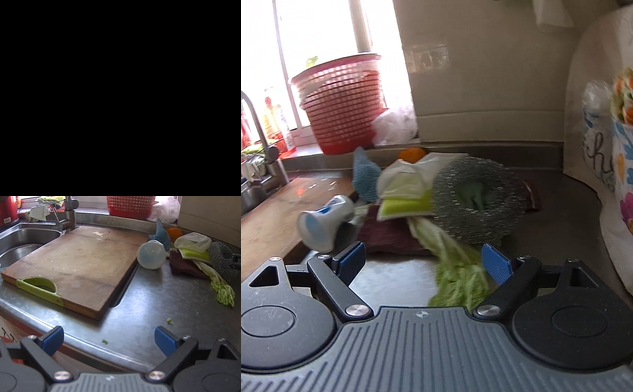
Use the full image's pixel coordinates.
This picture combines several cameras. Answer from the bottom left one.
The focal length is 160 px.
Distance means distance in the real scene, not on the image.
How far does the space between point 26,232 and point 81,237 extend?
39.7 cm

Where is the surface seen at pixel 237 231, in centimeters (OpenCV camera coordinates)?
(43.6, -22.1, 44.0)

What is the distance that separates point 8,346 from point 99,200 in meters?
0.761

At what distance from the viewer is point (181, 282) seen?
0.335 m

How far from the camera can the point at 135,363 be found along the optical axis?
0.193 metres

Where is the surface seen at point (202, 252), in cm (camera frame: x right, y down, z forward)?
(21.4, -10.5, 36.6)

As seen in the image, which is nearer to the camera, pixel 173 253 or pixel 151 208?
pixel 173 253

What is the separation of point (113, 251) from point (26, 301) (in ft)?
0.785

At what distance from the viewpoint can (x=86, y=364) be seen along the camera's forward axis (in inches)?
8.37

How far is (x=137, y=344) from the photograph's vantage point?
215 millimetres

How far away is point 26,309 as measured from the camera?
0.804ft

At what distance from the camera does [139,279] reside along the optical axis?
33.1 centimetres

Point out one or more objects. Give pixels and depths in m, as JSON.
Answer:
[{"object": "sink", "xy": [20, 242], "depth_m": 0.630}, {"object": "grey counter", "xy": [165, 303], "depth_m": 0.282}]

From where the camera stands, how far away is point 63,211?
49.8cm

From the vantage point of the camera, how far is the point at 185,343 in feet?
0.292

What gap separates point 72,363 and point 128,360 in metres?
0.101

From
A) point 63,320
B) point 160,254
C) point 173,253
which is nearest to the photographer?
point 63,320

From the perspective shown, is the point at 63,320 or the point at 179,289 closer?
the point at 63,320
